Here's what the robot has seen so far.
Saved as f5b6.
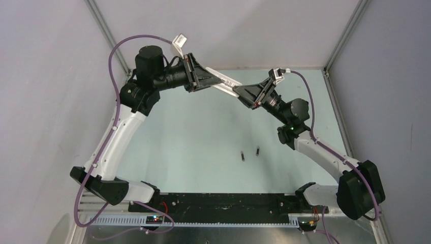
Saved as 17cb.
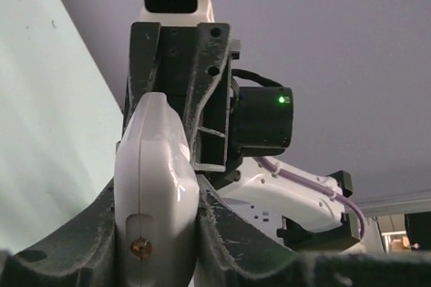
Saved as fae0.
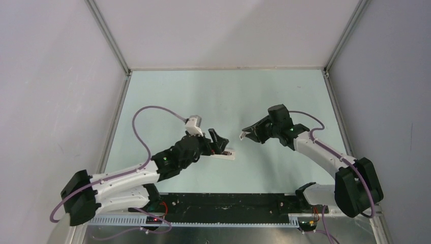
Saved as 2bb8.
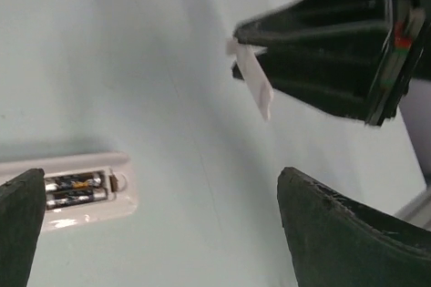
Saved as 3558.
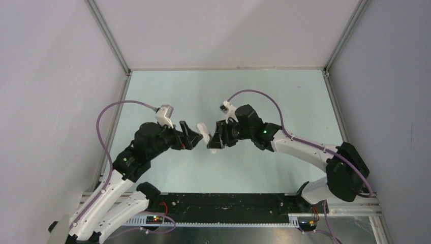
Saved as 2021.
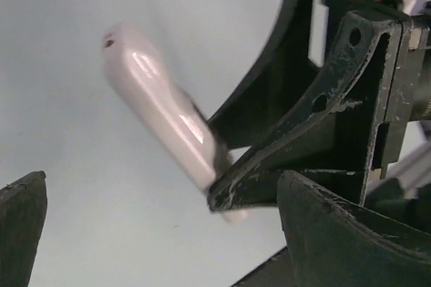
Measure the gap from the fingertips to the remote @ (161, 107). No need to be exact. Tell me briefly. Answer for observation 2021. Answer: Approximately 4 cm.
